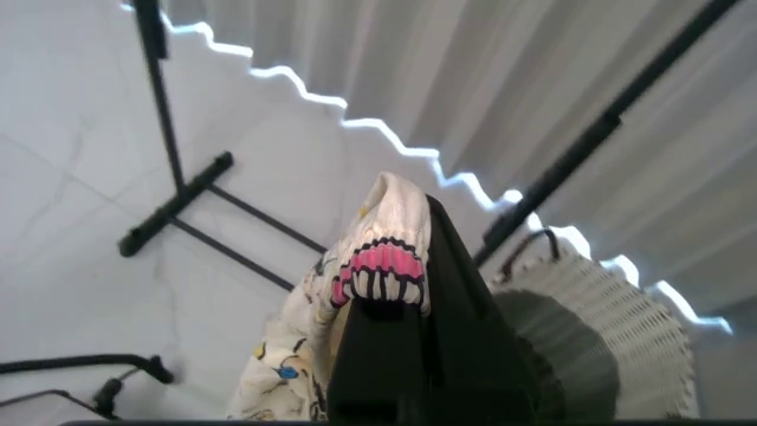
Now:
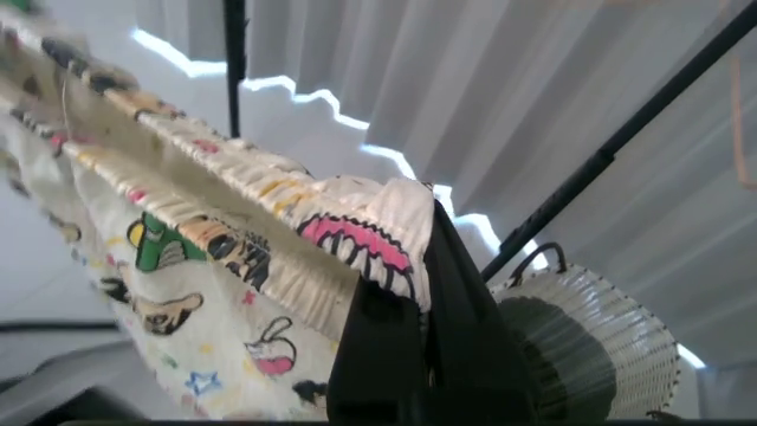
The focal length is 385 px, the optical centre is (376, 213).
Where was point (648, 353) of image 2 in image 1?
[652, 342]
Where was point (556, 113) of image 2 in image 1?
[533, 81]
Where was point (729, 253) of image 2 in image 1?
[719, 223]
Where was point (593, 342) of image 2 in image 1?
[590, 333]
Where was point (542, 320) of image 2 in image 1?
[533, 312]
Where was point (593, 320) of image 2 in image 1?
[589, 309]
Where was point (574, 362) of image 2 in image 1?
[569, 355]
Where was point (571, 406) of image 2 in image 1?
[570, 403]
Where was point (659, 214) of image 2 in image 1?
[646, 186]
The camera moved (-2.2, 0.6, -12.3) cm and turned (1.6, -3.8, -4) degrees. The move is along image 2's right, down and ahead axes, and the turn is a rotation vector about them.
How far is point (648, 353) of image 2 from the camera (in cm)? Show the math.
Same point in image 1: (652, 342)
Lens distortion: small
Corrected for the turn = (652, 342) rotated by (-1.6, 3.8, 4) degrees = (685, 382)
Disparity in x = 685 - 648 = 37 px
Pixels from centre = 685 - 376 = 309 px
Depth = (focal length * move right - pixels from centre * move ahead) / disparity = (385 * (-2.2) - 309 * (-12.3)) / 37 = (-847 - (-3800.7)) / 37 = 2953.7 / 37 = 79.8 cm
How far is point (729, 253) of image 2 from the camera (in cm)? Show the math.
Same point in image 1: (719, 223)
Lens distortion: small
Corrected for the turn = (719, 223) rotated by (-1.6, 3.8, 4) degrees = (766, 261)
Disparity in x = 766 - 729 = 37 px
Pixels from centre = 766 - 376 = 390 px
Depth = (focal length * move right - pixels from centre * move ahead) / disparity = (385 * (-2.2) - 390 * (-12.3)) / 37 = (-847 - (-4797)) / 37 = 3950 / 37 = 106.8 cm
